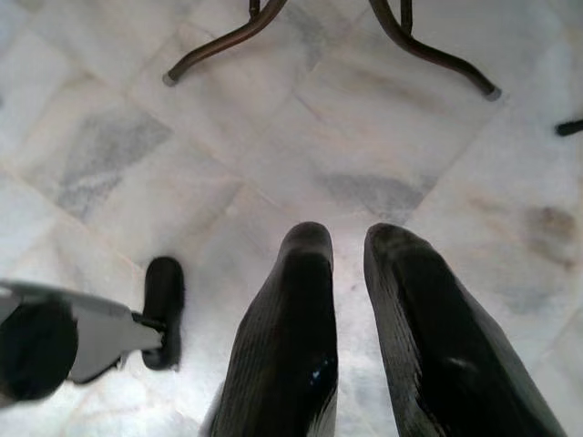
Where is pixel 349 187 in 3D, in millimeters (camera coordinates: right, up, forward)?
(112, 50, 698)

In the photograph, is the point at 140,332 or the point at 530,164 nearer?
the point at 140,332

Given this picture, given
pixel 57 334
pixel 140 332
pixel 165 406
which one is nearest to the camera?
pixel 57 334

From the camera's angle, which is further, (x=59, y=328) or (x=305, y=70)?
(x=305, y=70)

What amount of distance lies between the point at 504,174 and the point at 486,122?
0.11 m

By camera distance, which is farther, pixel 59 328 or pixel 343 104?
pixel 343 104

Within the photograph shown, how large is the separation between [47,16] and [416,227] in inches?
35.59

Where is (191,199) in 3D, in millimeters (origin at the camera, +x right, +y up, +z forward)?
(-188, 26, 706)

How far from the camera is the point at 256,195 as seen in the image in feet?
2.30

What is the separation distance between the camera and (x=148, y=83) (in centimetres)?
74.7

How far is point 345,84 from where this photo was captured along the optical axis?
0.72 m

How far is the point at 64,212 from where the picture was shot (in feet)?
2.36

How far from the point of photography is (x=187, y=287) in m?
0.68

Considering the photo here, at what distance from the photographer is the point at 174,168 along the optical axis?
2.350 feet

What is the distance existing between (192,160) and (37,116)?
343 mm

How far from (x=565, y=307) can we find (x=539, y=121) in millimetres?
348

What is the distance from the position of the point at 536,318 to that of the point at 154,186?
745mm

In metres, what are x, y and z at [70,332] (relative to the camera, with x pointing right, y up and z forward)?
(-0.209, -0.113, 0.349)

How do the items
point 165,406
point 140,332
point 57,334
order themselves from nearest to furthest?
point 57,334 → point 140,332 → point 165,406

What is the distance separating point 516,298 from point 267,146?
0.54m

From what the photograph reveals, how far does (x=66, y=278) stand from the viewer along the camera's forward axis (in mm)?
700

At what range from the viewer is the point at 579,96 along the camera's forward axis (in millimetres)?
709

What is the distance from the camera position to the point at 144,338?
516mm
